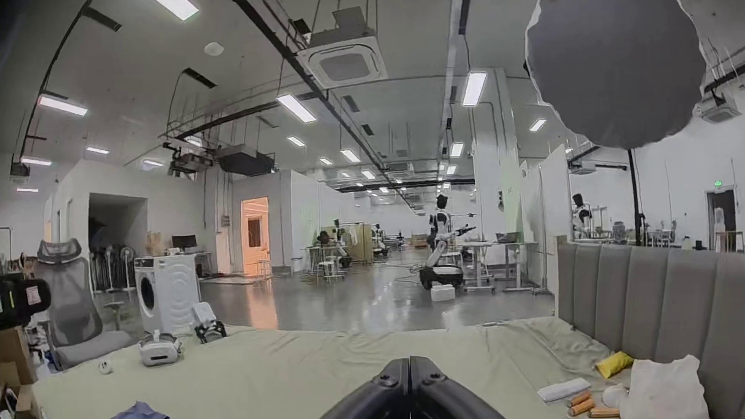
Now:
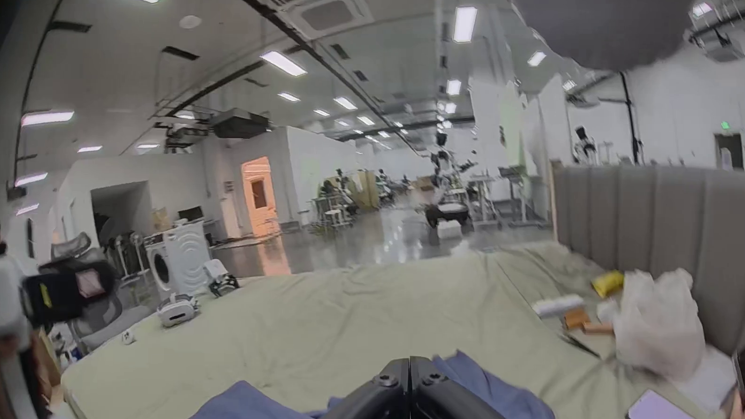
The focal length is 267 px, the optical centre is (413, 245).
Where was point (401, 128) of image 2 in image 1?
[401, 185]
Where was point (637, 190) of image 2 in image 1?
[647, 273]
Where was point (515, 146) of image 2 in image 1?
[513, 212]
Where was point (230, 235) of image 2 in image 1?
[221, 269]
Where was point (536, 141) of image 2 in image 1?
[535, 208]
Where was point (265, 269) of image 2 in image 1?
[251, 312]
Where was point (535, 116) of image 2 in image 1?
[535, 183]
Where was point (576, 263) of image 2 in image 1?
[579, 342]
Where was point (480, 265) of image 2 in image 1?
[482, 342]
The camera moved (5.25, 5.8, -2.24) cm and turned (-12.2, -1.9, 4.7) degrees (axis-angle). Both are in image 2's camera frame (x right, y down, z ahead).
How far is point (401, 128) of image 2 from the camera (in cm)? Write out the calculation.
In image 1: (401, 185)
Lens distortion: too large to triangulate
Depth ~ 730.4 cm
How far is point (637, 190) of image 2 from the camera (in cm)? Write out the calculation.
In image 1: (647, 273)
Lens distortion: too large to triangulate
Depth ~ 55.1 cm
